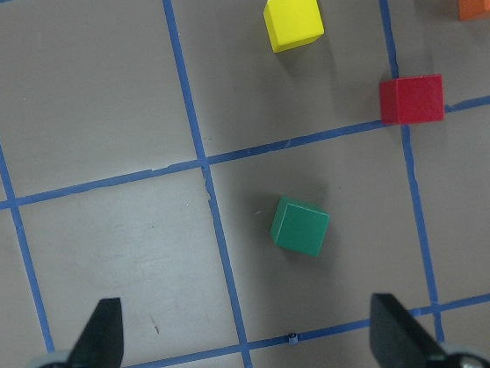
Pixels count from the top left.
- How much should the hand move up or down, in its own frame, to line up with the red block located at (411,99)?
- Up: 8.9 centimeters
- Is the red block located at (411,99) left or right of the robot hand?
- Right
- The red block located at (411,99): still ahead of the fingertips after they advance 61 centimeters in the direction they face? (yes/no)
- No
